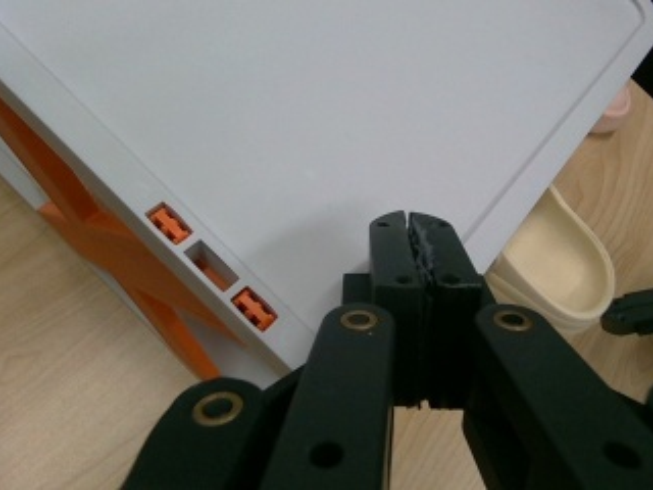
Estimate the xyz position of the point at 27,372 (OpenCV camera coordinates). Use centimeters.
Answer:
(-14.8, 6.4, 23.2)

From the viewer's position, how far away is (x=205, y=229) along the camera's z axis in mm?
104

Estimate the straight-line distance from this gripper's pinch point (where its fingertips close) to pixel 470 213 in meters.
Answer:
0.03

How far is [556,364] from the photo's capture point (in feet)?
0.19

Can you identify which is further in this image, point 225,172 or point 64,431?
point 64,431

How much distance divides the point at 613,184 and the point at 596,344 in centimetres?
16.6

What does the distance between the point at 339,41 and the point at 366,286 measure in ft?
0.29

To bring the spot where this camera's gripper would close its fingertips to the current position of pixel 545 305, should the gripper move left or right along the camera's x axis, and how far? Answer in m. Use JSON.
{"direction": "right", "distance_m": 0.117}

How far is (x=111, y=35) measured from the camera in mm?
119

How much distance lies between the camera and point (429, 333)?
80 mm

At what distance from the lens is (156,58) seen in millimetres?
120

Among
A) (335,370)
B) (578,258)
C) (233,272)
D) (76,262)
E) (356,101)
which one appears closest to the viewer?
(335,370)

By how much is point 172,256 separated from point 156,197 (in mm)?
14

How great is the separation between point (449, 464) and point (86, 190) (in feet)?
0.79

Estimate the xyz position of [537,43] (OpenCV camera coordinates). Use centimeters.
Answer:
(8.4, -8.0, 16.9)

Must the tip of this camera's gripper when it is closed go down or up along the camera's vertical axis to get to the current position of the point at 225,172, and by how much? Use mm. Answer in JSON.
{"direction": "up", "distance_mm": 20}

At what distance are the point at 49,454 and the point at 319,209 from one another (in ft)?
0.65

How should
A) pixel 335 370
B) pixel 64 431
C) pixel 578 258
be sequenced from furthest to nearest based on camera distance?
pixel 578 258, pixel 64 431, pixel 335 370

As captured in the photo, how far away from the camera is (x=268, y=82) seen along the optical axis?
12.8 cm

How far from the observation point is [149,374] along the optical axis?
0.24 metres

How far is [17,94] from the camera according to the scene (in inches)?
4.13

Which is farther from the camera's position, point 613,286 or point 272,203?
point 613,286

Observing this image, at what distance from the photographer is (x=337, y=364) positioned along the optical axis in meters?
0.06

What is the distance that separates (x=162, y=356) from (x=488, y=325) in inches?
8.62

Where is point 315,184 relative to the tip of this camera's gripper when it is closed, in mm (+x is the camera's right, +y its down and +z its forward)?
(-22, -18, 10)

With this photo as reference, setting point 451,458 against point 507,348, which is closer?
point 507,348

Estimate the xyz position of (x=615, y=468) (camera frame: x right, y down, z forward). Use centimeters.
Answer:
(2.9, 2.3, 4.2)
